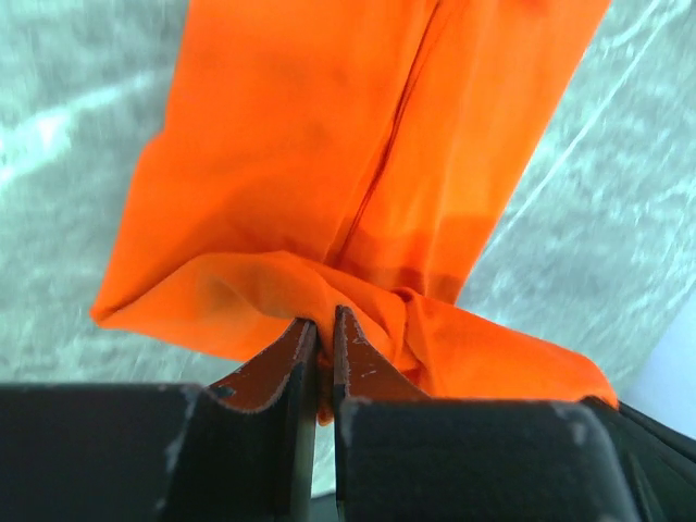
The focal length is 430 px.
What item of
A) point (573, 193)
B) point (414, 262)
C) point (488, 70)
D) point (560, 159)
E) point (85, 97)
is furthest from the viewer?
point (573, 193)

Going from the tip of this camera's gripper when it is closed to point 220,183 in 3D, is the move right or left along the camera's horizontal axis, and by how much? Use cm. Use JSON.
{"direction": "left", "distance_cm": 4.9}

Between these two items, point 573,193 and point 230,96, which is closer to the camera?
point 230,96

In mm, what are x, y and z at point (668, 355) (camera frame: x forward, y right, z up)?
(614, 470, -133)

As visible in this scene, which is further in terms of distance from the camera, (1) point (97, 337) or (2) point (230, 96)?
(1) point (97, 337)

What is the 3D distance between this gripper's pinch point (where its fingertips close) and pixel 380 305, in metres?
0.057

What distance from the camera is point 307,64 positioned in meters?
0.180

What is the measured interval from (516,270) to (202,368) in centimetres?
24.3

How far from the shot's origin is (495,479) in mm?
30

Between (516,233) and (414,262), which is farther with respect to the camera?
(516,233)

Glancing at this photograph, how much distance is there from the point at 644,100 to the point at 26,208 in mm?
389

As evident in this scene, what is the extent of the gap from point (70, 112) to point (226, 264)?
0.079 meters

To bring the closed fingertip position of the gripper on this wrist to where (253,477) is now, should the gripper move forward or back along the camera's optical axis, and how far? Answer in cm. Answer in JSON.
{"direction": "back", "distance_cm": 9.6}

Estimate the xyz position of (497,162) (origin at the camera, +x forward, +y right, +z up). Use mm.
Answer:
(259, 92, 62)

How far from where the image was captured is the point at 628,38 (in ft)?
0.895

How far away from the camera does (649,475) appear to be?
0.182 metres

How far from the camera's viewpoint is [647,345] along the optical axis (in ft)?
1.888

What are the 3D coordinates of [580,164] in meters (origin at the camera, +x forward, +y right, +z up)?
(0.311, 0.172, 0.073)

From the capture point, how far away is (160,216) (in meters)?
0.180

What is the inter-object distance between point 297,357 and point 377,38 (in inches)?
6.10

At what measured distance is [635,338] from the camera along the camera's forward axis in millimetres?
541

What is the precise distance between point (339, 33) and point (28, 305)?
175 millimetres

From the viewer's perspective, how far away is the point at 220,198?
7.44 inches

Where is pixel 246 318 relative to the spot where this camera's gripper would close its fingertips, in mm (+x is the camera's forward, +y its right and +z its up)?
(32, -37, -5)

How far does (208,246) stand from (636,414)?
8.35 inches

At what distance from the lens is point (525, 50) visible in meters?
0.231

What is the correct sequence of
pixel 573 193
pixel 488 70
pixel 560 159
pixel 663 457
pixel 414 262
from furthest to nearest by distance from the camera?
pixel 573 193
pixel 560 159
pixel 414 262
pixel 488 70
pixel 663 457
